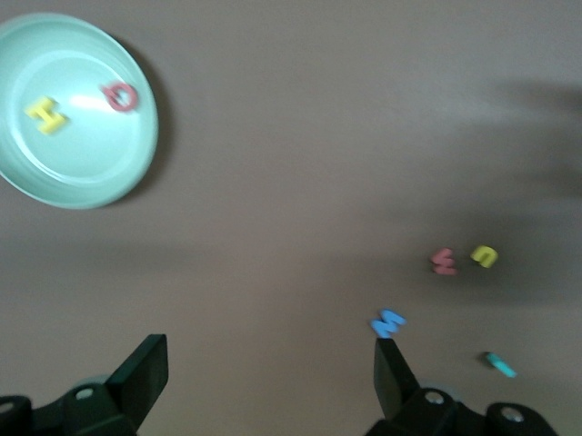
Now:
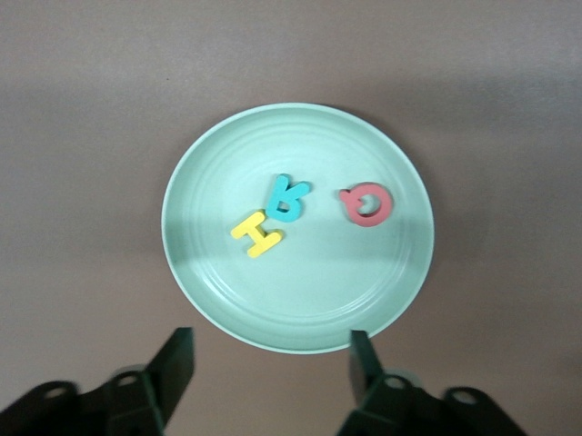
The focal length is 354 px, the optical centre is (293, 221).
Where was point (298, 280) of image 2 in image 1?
[78, 153]
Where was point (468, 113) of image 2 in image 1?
[183, 40]
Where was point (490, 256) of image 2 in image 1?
[210, 142]
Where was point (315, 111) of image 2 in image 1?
[74, 21]
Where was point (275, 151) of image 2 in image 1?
[58, 53]
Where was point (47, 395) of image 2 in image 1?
on the gripper
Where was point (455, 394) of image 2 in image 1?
on the gripper
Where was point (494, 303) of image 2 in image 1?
[218, 180]
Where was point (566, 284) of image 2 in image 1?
[262, 166]
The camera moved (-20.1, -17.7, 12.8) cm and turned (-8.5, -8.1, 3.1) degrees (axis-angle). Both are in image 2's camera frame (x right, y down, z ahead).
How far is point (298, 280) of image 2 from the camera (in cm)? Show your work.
In image 1: (78, 153)
Lens distortion: small
Without the rotation = (78, 153) rotated by (8.5, 8.1, -3.1) degrees = (131, 114)
Shift in x = 131 - 298 = -167 px
Pixels from centre = 131 - 293 = -162 px
Depth = (focal length * move right - pixels from centre * move ahead) / shift = (354 * (-20.1) - (-162) * 12.8) / (-167) = (-7115.4 - (-2073.6)) / (-167) = -5041.8 / (-167) = 30.2 cm
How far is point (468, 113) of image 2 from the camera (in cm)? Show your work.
In image 1: (183, 40)
Lens distortion: small
Without the rotation = (183, 40) rotated by (8.5, 8.1, -3.1) degrees = (217, -18)
Shift in x = 217 - 468 = -251 px
Pixels from centre = 217 - 293 = -76 px
Depth = (focal length * move right - pixels from centre * move ahead) / shift = (354 * (-20.1) - (-76) * 12.8) / (-251) = (-7115.4 - (-972.8)) / (-251) = -6142.6 / (-251) = 24.5 cm
